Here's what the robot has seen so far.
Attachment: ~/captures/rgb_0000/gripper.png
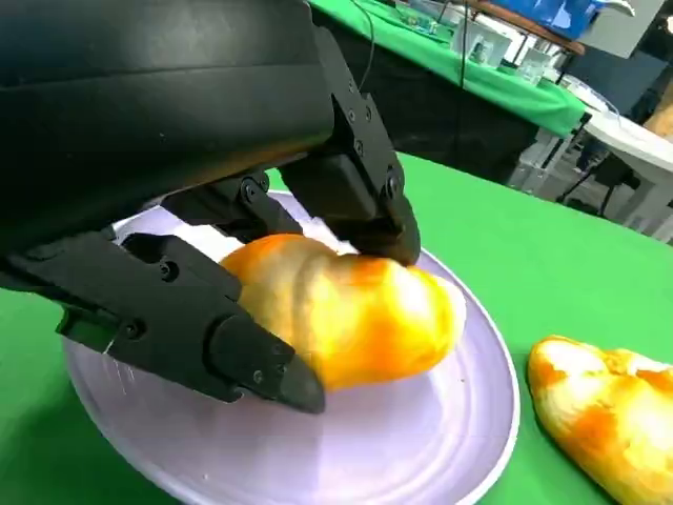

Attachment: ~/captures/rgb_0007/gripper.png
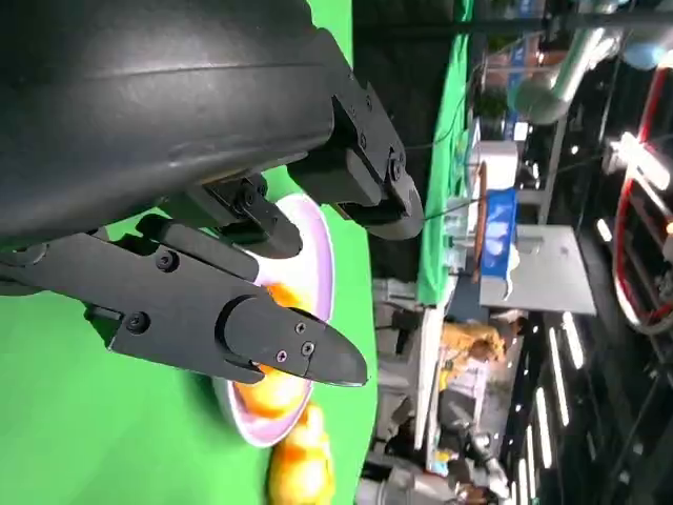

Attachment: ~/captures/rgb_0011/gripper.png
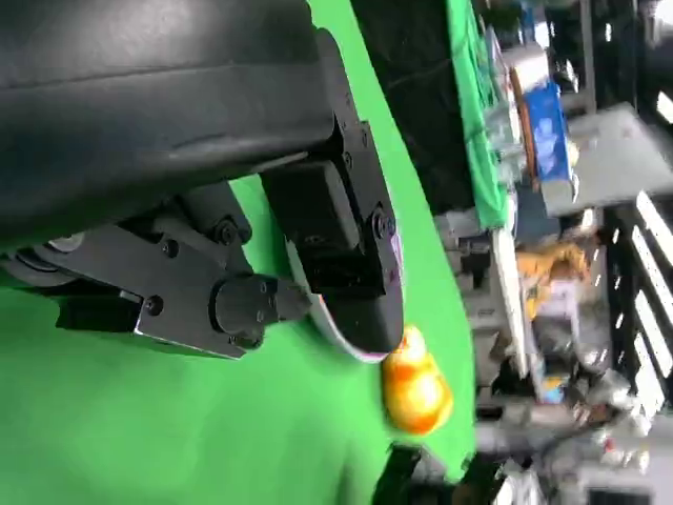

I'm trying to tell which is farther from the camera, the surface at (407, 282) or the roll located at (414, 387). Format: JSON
{"value": "surface at (407, 282)"}

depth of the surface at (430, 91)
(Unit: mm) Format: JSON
{"value_mm": 909}

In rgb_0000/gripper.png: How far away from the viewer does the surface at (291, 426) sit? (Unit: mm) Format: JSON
{"value_mm": 160}

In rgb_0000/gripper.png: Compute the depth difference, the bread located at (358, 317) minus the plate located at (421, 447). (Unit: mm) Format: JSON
{"value_mm": -37}

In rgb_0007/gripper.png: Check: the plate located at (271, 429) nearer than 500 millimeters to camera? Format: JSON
{"value": true}

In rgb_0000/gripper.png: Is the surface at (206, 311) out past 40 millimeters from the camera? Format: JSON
{"value": true}

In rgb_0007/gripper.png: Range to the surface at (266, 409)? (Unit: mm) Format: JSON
{"value_mm": 295}

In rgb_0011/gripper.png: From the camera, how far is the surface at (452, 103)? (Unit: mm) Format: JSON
{"value_mm": 915}

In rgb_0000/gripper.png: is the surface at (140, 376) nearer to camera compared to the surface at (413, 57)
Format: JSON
{"value": true}

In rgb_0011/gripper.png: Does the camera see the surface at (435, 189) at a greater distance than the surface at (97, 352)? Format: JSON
{"value": true}

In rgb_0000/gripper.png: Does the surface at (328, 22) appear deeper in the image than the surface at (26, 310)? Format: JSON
{"value": true}

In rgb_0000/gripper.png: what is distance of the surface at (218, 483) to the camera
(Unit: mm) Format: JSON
{"value_mm": 134}

